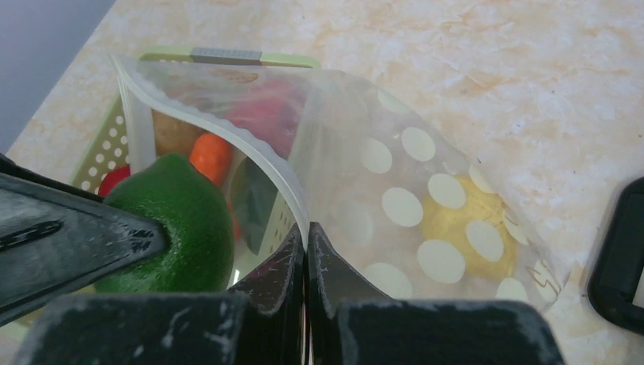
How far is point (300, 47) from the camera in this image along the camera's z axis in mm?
436

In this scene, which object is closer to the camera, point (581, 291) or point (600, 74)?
point (581, 291)

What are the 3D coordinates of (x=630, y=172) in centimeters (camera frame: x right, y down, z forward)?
(28.0, -0.9, 31.2)

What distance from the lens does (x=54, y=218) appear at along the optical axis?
11.6 cm

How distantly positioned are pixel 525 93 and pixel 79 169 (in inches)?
17.81

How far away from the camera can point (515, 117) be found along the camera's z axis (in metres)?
0.351

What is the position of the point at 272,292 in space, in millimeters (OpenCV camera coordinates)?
(-11, 25, 77)

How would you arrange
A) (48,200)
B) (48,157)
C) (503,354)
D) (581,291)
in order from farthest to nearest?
(48,157)
(581,291)
(48,200)
(503,354)

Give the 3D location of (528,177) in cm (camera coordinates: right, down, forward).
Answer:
(19.6, -0.5, 32.6)

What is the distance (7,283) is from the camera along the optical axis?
0.108 metres

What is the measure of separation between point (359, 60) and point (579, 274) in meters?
0.308

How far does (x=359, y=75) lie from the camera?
1.319 ft

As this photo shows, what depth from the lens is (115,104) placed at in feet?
1.142

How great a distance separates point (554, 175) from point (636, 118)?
0.100 m

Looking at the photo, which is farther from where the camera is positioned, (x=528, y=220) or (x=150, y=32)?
(x=150, y=32)

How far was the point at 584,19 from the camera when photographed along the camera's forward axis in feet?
1.251

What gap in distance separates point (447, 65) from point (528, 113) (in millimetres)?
101

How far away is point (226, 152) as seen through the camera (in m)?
0.355

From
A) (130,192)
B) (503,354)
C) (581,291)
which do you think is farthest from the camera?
(581,291)

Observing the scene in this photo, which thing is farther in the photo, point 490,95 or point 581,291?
point 490,95

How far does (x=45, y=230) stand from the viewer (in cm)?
11.4

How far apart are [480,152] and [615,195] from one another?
11.8cm

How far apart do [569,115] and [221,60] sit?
351 mm
